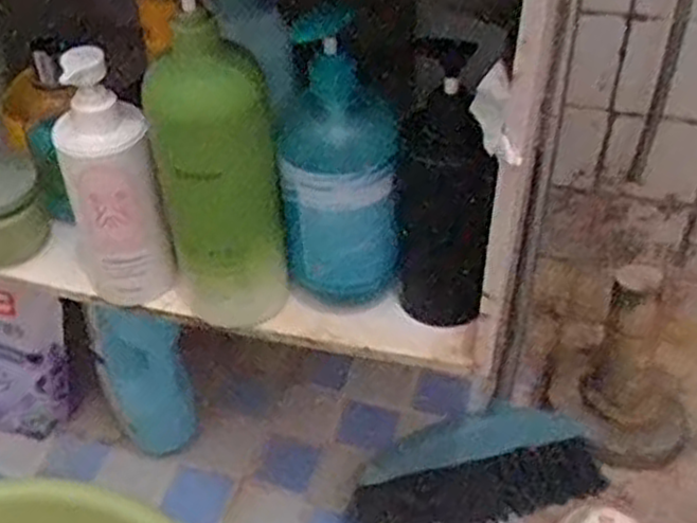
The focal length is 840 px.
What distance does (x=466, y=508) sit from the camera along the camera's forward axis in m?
0.925

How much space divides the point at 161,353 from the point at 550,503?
1.502 ft

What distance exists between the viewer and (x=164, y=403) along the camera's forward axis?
92.0cm

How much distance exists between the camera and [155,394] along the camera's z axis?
0.916 meters

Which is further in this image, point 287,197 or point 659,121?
point 659,121

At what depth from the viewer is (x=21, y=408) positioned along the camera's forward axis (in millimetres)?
934

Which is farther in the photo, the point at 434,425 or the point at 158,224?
the point at 434,425

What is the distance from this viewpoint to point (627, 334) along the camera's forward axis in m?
0.955

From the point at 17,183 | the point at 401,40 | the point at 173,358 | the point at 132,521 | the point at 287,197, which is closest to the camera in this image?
the point at 401,40

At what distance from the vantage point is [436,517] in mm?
923

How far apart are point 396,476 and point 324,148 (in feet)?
1.604

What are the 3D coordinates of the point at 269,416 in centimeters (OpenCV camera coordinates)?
(-9.1, 17.7, 95.6)

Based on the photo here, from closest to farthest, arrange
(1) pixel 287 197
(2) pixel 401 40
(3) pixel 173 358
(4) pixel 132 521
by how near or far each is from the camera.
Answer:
(2) pixel 401 40
(1) pixel 287 197
(4) pixel 132 521
(3) pixel 173 358

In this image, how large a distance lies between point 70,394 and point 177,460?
14.2 cm

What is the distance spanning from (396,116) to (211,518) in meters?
0.524

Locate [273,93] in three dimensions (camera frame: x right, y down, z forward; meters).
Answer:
(-0.050, -0.111, 0.549)

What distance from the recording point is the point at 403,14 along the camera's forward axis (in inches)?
20.46

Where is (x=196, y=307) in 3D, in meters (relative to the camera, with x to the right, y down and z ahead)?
(-0.118, 0.036, 0.642)

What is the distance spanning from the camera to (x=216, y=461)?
0.929 m

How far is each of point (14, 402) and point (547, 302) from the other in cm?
70.0

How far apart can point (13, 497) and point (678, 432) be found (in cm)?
73.9

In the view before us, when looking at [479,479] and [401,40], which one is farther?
[479,479]

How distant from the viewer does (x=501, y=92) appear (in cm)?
46.6
